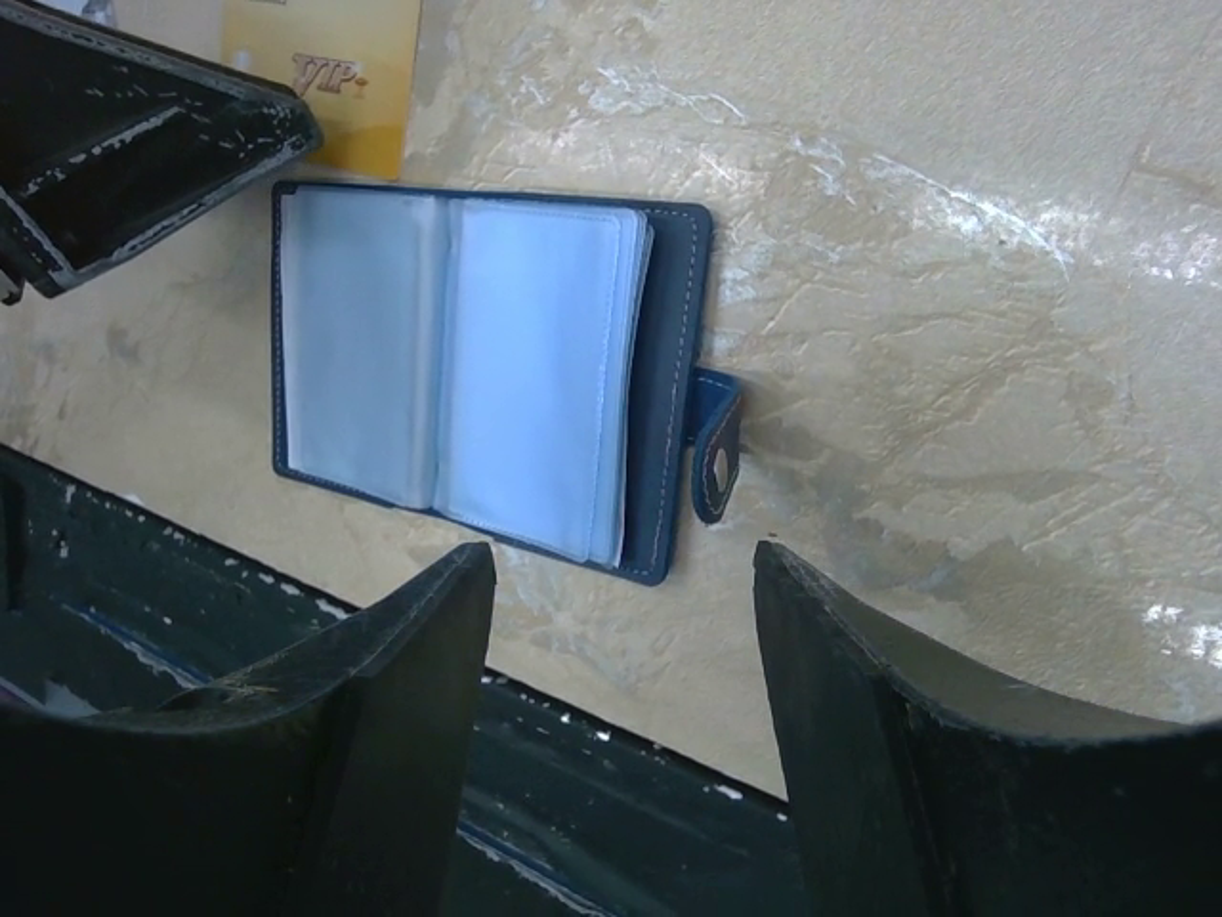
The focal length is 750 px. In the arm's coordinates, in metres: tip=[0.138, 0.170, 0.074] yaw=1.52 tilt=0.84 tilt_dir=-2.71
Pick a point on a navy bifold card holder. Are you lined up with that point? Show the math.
Navy bifold card holder: pixel (485, 371)
Where the gripper would land if it went straight down: (727, 503)
Gap right in the picture ≈ -0.070 m
Gap up in the picture ≈ 0.034 m
Picture right, in the arm's axes = (cos(yaw), sin(yaw)) = (cos(1.52), sin(1.52)) = (0.051, 0.999)
Picture up, in the arm's axes = (-sin(yaw), cos(yaw)) = (-0.999, 0.051)
Move = gap right × picture right + gap up × picture up = -0.070 × (0.051, 0.999) + 0.034 × (-0.999, 0.051) = (-0.038, -0.068) m
New position = tip + move = (0.138, 0.170) + (-0.038, -0.068) = (0.100, 0.102) m
Length of the move = √((-0.038)² + (-0.068)²) = 0.078 m
Lined up (within 0.02 m)? 0.078 ≥ 0.02, so no
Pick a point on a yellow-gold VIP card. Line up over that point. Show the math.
Yellow-gold VIP card: pixel (346, 56)
Where the gripper would land if it went straight down: (727, 503)
Gap right in the picture ≈ -0.125 m
Gap up in the picture ≈ 0.132 m
Picture right, in the arm's axes = (cos(yaw), sin(yaw)) = (cos(1.52), sin(1.52)) = (0.051, 0.999)
Picture up, in the arm's axes = (-sin(yaw), cos(yaw)) = (-0.999, 0.051)
Move = gap right × picture right + gap up × picture up = -0.125 × (0.051, 0.999) + 0.132 × (-0.999, 0.051) = (-0.138, -0.118) m
New position = tip + move = (0.138, 0.170) + (-0.138, -0.118) = (0.000, 0.052) m
Length of the move = √((-0.138)² + (-0.118)²) = 0.182 m
Lined up to begin with (within 0.02 m)? 0.182 ≥ 0.02, so no
